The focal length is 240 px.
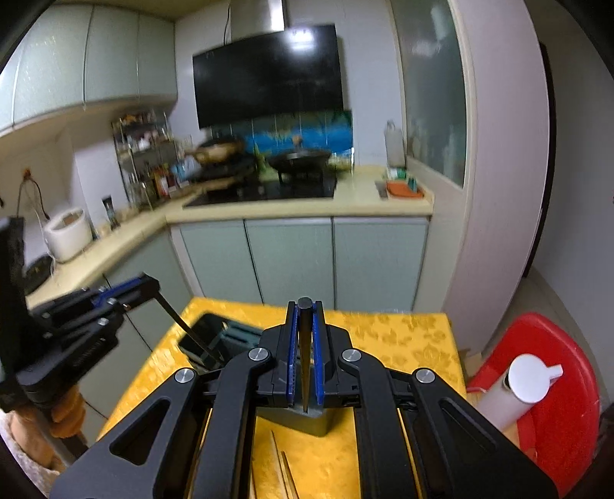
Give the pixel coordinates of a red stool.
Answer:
[557,384]

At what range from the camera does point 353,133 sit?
1.200 meters

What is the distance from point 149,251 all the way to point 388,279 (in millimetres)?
1091

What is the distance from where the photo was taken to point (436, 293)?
2.470 feet

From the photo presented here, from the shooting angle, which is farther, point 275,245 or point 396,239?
point 275,245

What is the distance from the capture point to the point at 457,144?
529mm

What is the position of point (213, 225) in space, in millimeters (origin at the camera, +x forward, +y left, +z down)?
(991, 405, -116)

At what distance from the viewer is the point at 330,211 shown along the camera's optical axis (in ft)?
2.869

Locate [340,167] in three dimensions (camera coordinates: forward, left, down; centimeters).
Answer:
(131.5, -20.9, -49.2)

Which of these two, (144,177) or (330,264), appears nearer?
(330,264)

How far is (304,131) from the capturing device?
4.061 ft

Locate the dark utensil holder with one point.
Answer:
(209,338)

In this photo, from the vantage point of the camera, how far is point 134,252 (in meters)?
0.829

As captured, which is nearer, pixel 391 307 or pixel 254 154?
pixel 391 307

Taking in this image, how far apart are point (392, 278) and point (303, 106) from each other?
95.5 centimetres

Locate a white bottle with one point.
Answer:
(514, 388)

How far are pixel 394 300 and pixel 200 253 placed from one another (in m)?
0.964

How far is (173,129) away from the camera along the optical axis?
1303 millimetres

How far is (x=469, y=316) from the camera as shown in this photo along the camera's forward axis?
0.687 metres

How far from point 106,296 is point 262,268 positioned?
0.937m
